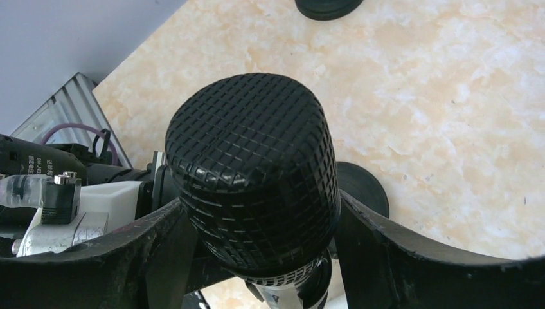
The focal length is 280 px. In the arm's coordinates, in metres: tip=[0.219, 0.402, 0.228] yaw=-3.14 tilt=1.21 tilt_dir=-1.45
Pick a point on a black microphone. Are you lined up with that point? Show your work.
Black microphone: at (249, 145)
Going straight down, the gripper lands at: (265, 194)
Error right in the image ≈ 0.021 m, after correcting for the viewing angle (in raw pixels, the point is left of the landing spot)
Error up in the image ≈ -0.003 m
Image right, in the arm's axes = (cos(yaw), sin(yaw)) = (cos(-3.14), sin(-3.14)) = (-1.000, -0.002)
Image up, in the arm's axes = (-sin(yaw), cos(yaw)) = (0.002, -1.000)
Move = error right × image right + error up × image up = 0.021 × (-1.000, -0.002) + (-0.003) × (0.002, -1.000) = (-0.021, 0.003) m
New position = tip + move = (0.219, 0.402) + (-0.021, 0.003) = (0.198, 0.405) m
Length of the move = √((-0.021)² + 0.003²) = 0.021 m
Lined up (within 0.02 m)? 0.021 ≥ 0.02, so no
